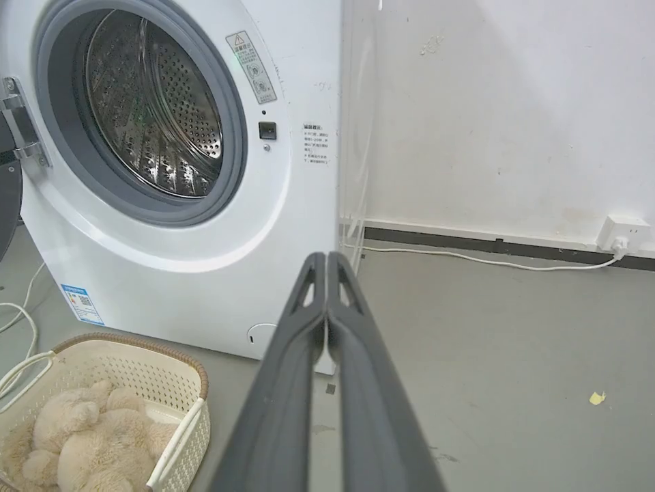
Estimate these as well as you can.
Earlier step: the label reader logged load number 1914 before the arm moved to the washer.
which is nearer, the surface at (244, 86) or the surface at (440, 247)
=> the surface at (244, 86)
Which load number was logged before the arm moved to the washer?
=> Load number 1914
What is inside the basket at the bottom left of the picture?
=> It is a light brown plush toy.
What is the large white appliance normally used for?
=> Washing clothes
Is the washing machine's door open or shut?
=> The washing machine's door is open.
